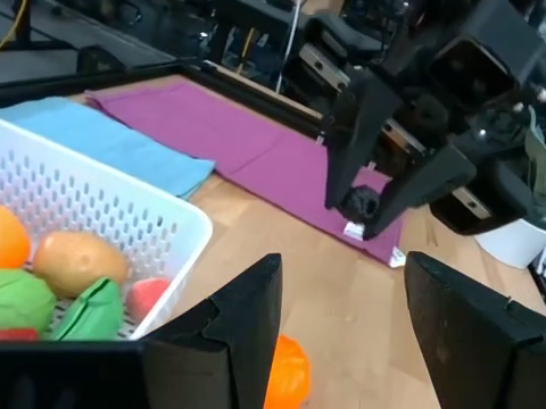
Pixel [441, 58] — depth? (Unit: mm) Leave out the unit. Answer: 204
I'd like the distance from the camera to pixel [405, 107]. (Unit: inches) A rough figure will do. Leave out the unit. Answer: 9
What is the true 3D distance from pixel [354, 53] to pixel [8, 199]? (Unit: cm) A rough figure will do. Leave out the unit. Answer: 26
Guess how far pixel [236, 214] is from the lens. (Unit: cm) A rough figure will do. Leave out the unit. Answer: 42
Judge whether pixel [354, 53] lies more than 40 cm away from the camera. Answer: No.
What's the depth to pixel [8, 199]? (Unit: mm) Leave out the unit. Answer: 281
